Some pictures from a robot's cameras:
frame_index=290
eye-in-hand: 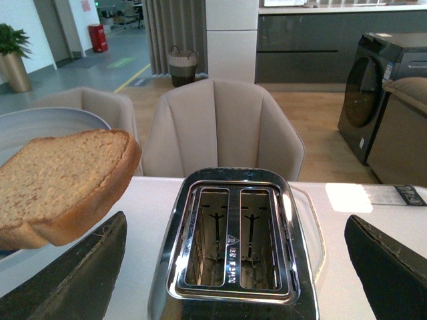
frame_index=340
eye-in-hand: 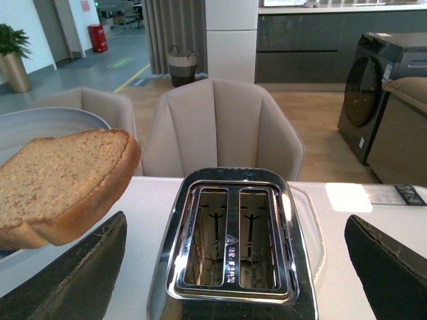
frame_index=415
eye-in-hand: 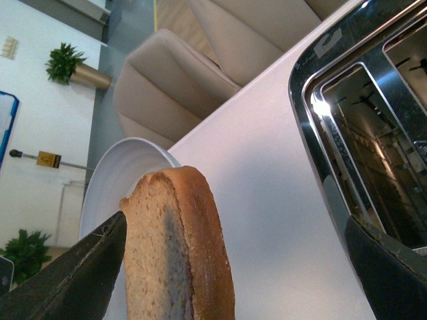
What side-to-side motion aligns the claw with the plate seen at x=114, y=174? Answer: Left by 10.2 centimeters.
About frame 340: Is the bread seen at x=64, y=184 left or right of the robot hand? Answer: Left.
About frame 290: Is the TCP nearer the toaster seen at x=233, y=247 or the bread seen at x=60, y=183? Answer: The bread.
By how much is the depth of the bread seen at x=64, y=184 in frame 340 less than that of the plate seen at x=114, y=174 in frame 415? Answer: 5.9 centimeters.
